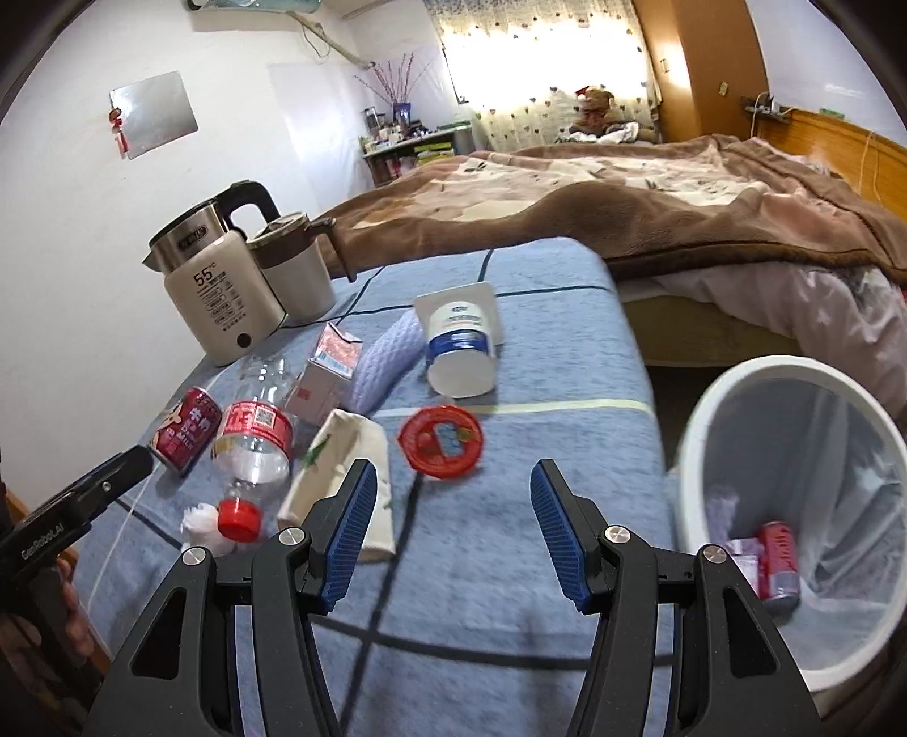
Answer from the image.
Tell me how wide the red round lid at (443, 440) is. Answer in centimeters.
4.6 centimeters
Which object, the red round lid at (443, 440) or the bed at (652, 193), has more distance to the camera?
the bed
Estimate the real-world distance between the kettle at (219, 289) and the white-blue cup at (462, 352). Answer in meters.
0.356 meters
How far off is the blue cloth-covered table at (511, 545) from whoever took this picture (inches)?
6.4 inches
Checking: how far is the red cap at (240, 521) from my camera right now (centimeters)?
17.0 centimeters
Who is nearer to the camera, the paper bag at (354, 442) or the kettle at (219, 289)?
the paper bag
